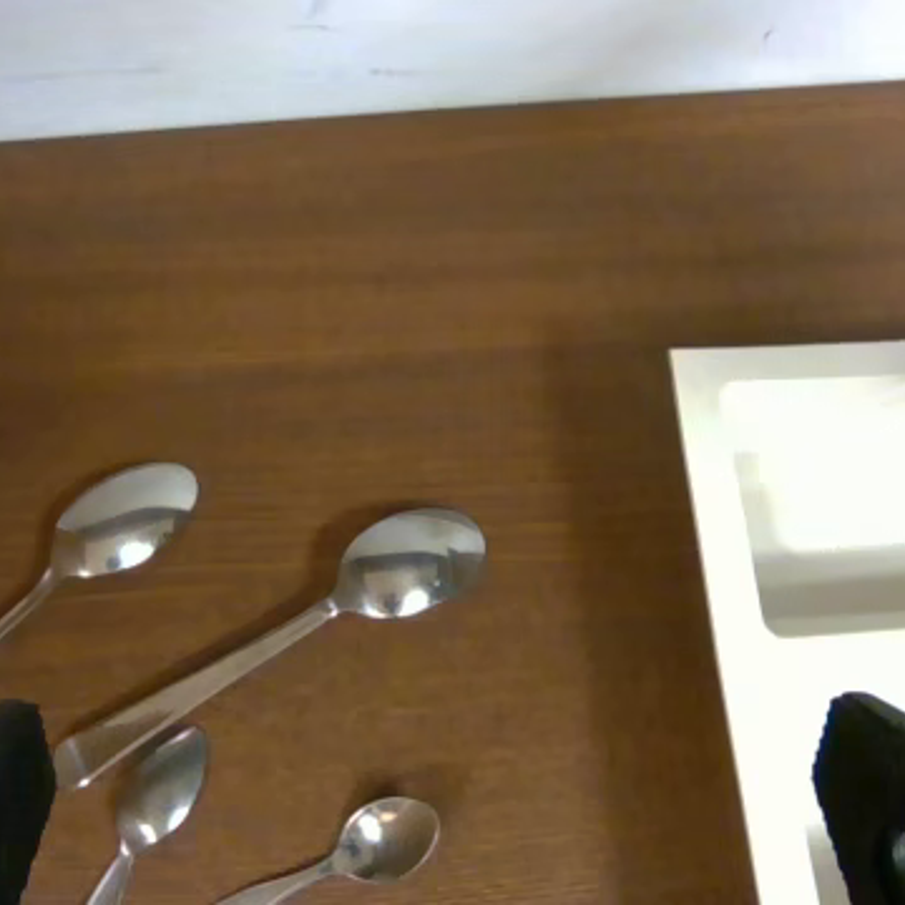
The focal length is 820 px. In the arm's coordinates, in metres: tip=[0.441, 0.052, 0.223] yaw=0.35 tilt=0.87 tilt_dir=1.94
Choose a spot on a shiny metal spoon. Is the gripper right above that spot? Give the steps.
Shiny metal spoon: at (167, 780)
Where the gripper would land: (450, 792)
Offset right in the image ≈ -0.106 m
Offset up in the image ≈ 0.004 m
Image right, in the arm's axes = (cos(yaw), sin(yaw)) = (cos(0.35), sin(0.35)) = (0.939, 0.343)
Image up, in the arm's axes = (-sin(yaw), cos(yaw)) = (-0.343, 0.939)
Move = offset right * image right + offset up * image up = -0.106 * (0.939, 0.343) + 0.004 * (-0.343, 0.939) = (-0.101, -0.033) m
New position = tip + move = (0.441, 0.052) + (-0.101, -0.033) = (0.340, 0.019) m
Distance to move = sqrt((-0.101)^2 + (-0.033)^2) = 0.106 m
Lined up (within 0.02 m)? 0.106 >= 0.02, so no
